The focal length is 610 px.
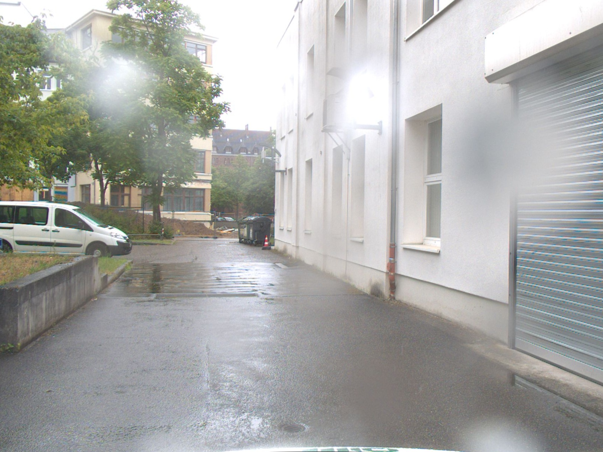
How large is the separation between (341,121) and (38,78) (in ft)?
21.6

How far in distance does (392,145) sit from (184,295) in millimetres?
5145

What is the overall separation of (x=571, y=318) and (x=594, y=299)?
43 centimetres

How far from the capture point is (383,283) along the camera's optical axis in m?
12.3

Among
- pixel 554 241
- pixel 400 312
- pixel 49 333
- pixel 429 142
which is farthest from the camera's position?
pixel 429 142

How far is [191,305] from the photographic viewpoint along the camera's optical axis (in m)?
11.1

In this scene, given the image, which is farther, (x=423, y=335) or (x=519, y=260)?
(x=423, y=335)

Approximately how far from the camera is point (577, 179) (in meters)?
6.36

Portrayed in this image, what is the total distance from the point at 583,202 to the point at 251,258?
16959mm

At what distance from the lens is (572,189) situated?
21.1 ft

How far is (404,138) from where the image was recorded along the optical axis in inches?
453

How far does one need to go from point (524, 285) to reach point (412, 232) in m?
4.12

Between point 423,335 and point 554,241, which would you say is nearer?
point 554,241

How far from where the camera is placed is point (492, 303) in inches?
322

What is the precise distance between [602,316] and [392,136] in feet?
21.8

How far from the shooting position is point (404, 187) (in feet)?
37.5

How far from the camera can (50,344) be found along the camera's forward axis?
742cm

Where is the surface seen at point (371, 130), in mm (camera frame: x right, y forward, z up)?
(1522, 13185, 1977)

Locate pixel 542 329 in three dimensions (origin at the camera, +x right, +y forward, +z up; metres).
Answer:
(2.77, 6.92, -1.13)

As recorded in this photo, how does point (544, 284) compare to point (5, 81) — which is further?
point (5, 81)

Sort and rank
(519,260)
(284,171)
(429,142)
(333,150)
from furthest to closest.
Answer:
(284,171) > (333,150) > (429,142) > (519,260)

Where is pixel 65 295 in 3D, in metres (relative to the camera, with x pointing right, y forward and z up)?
(-3.55, 9.27, -1.00)

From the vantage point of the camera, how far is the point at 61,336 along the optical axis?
25.5 feet
